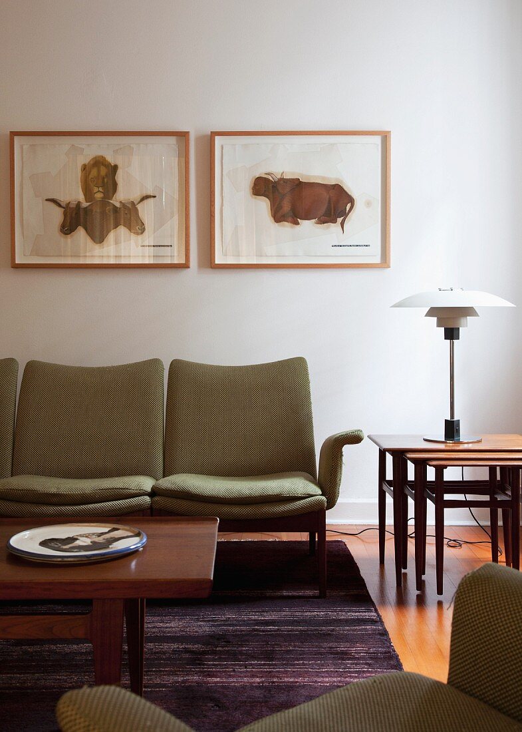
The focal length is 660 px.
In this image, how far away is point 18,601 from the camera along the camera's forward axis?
8.43ft

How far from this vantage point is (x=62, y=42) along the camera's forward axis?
11.7ft

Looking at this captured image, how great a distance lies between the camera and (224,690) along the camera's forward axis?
1843 mm

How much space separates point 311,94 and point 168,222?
105 centimetres

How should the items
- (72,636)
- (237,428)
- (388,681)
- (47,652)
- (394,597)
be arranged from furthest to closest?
(237,428), (394,597), (47,652), (72,636), (388,681)

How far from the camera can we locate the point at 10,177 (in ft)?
11.7

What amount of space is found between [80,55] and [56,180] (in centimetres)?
69

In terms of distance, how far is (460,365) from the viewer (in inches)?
144

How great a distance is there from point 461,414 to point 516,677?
8.87 feet

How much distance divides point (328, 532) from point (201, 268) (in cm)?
159

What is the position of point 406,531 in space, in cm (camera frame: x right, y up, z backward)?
(62, -71, -281)

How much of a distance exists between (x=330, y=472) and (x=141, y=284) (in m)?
1.61

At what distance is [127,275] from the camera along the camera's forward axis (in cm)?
362

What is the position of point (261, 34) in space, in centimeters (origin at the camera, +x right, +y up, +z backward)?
(0, 181, -357)

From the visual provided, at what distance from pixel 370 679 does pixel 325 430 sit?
8.24ft

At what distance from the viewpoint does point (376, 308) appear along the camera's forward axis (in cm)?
363

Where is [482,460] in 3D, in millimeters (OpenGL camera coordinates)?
(880, -377, -2605)

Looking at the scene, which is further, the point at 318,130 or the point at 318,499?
the point at 318,130

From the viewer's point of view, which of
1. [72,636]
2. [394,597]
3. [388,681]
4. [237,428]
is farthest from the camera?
[237,428]

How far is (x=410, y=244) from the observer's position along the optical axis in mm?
3619

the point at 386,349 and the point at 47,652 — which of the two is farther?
the point at 386,349

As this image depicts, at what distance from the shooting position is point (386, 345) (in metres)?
3.63

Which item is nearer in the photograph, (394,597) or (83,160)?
(394,597)
